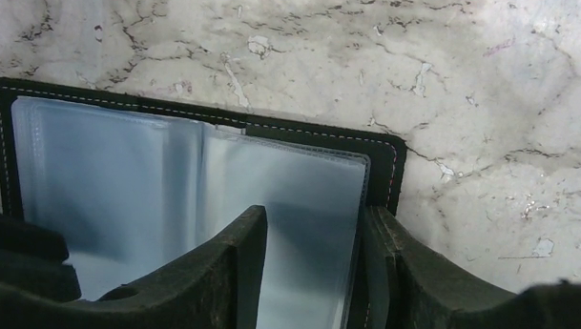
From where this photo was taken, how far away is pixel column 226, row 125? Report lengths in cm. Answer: 15.8 cm.
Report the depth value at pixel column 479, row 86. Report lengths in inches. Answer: Pixel column 479, row 86 sits about 5.4 in away.
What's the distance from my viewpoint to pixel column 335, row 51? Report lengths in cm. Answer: It's 14.4 cm away.
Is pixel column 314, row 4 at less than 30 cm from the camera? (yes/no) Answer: Yes.
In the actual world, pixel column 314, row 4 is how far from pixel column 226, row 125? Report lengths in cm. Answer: About 5.4 cm.
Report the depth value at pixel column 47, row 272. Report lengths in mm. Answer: The camera is 149 mm from pixel column 47, row 272.
